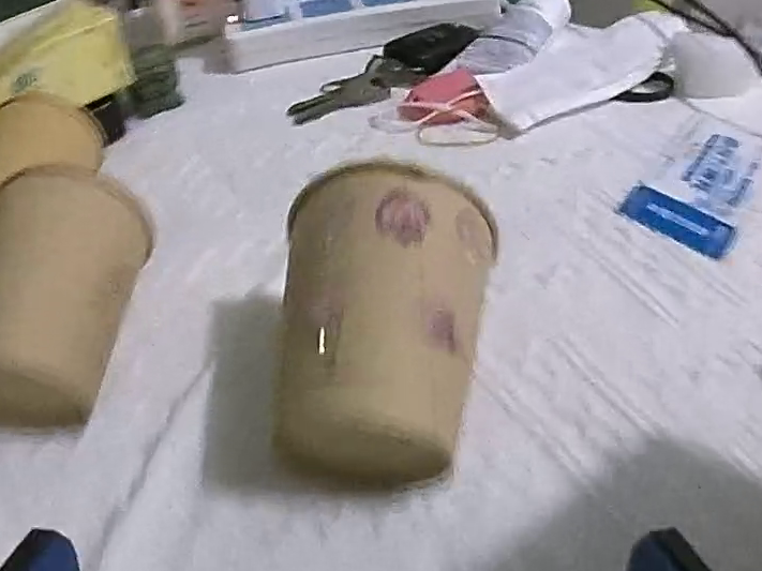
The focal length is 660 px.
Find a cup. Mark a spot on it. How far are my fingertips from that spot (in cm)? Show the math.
Where the fingertips would meet: pixel (349, 517), depth ≈ 13.1 cm
Cup: pixel (390, 259), depth ≈ 18.9 cm
Forward = object depth - fingertip depth = 18.9 - 13.1 = 5.8 cm
Right of the fingertips ≈ 1.2 cm
Down from the fingertips ≈ -6.0 cm
Straight-line distance = sqrt(forward^2 + right^2 + down^2) = sqrt(5.8^2 + 1.2^2 + (-6.0)^2) = 8.4 cm
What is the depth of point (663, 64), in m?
0.35
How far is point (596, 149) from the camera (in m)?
0.32
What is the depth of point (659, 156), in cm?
30.9
